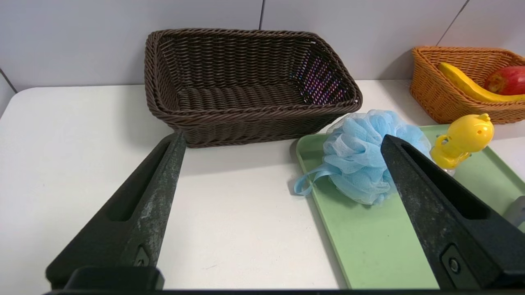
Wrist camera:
Question: What is the position of the banana expressed in the camera frame? Axes: x right, y down, z forward. Answer in meters.
Answer: [0.419, -0.156, 0.559]

